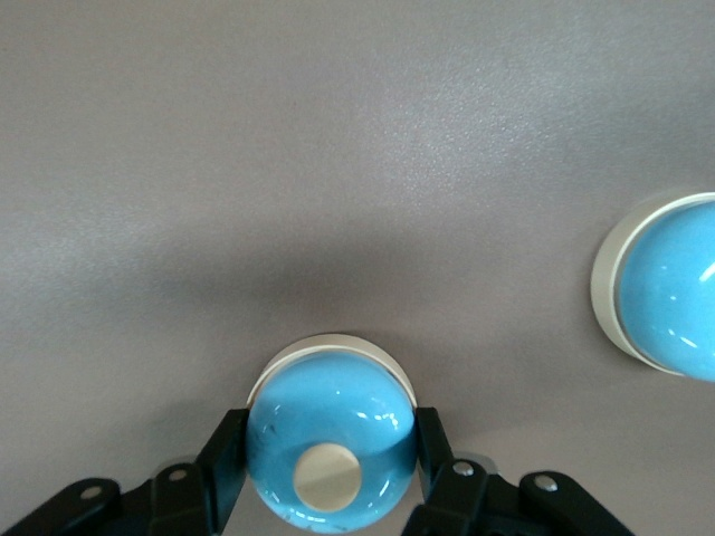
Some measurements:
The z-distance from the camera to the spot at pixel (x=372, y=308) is 16 cm.
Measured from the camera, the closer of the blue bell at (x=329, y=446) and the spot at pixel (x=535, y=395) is the blue bell at (x=329, y=446).
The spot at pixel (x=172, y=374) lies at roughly 17 cm from the camera.
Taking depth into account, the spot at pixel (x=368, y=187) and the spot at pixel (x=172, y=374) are 10 cm apart.
